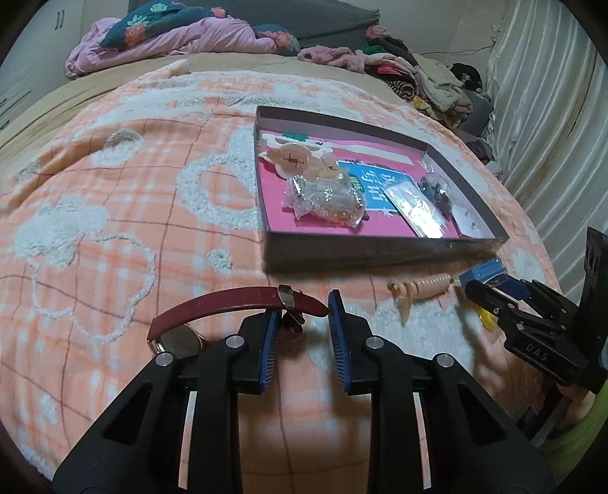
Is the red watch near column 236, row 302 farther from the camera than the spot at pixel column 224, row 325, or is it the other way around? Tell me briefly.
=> The spot at pixel column 224, row 325, by depth.
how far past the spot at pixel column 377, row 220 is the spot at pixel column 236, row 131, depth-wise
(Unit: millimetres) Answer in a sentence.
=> I'd say 54 mm.
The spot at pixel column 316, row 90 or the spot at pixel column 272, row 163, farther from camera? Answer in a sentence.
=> The spot at pixel column 316, row 90 is further.
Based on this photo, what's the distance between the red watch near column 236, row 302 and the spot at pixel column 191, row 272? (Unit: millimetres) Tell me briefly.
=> About 58 mm.
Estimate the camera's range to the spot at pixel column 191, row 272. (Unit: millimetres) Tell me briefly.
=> About 141 mm.
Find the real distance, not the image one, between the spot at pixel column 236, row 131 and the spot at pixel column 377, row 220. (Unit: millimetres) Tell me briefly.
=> Just about 207 mm.
